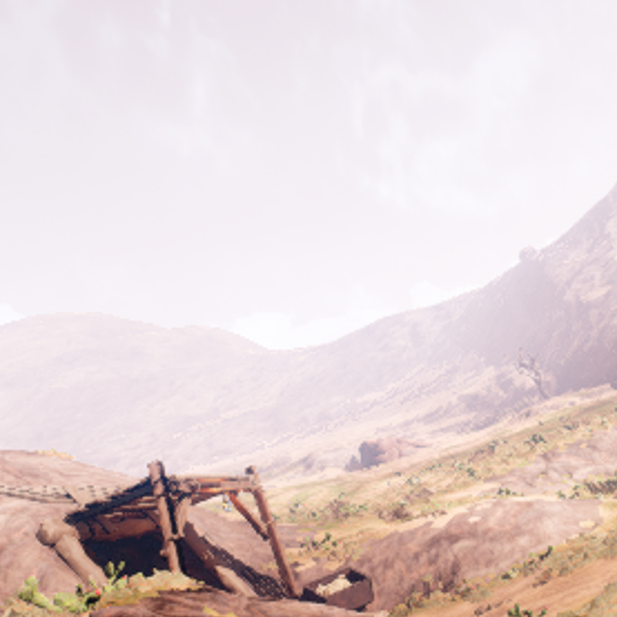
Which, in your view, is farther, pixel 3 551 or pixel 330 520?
pixel 330 520

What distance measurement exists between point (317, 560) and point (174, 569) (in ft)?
25.8

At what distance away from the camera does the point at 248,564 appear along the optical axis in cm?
2116

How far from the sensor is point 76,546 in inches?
605

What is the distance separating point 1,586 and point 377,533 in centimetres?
1098

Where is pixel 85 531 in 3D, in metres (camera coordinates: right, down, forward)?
(-4.48, 4.79, 16.20)

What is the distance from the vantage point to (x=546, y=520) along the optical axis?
2052 centimetres

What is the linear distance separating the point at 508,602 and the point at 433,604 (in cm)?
402

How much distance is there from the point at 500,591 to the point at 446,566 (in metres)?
2.82

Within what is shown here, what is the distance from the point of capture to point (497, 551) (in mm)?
19316

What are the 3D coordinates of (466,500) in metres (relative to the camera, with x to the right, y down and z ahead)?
(6.21, 7.51, 26.62)

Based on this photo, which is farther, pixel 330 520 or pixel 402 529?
pixel 330 520

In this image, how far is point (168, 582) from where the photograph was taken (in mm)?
9359

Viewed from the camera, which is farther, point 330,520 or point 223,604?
point 330,520

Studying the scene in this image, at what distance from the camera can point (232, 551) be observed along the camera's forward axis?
21635mm

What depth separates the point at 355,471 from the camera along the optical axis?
2489 inches

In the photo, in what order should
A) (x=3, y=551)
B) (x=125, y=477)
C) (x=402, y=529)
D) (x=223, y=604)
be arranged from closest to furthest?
(x=223, y=604)
(x=3, y=551)
(x=402, y=529)
(x=125, y=477)

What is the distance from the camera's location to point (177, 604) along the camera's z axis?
8.82 metres

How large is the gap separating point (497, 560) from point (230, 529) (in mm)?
8699

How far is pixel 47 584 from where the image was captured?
557 inches

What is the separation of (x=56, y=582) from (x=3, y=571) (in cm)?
90

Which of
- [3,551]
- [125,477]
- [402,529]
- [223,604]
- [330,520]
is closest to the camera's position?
[223,604]

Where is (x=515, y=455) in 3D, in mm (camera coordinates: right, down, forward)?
(10895, 7777, 35459)
